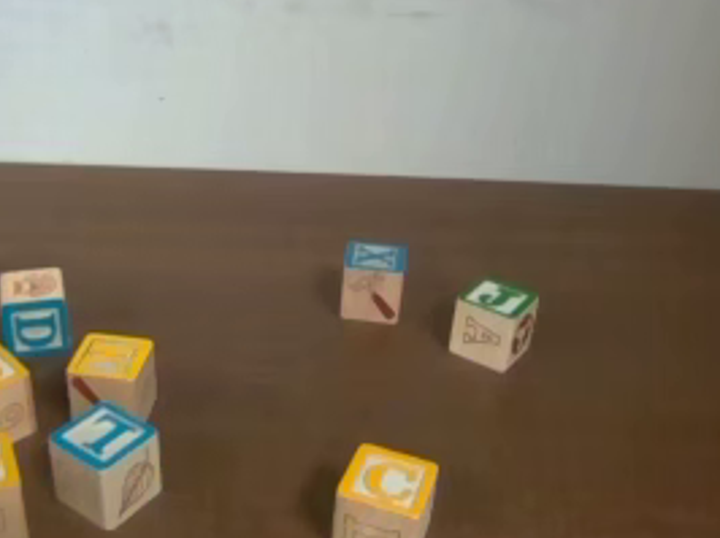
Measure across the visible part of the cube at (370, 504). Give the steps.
Real size ≈ 3.3 cm
Endpoints: (336, 495), (430, 522)
Size in pixels = √((430 − 336)² + (522 − 495)²) = 98 px
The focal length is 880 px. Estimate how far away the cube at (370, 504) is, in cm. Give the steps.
Depth = focal length × real size ÷ size in pixels = 880 × 3.3 ÷ 98 = 29.6 cm
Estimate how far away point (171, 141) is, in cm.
62.1
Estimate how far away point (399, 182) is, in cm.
61.9
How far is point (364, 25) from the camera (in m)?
0.575
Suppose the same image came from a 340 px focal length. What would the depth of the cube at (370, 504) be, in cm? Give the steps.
Depth = focal length × real size ÷ size in pixels = 340 × 3.3 ÷ 98 = 11.4 cm
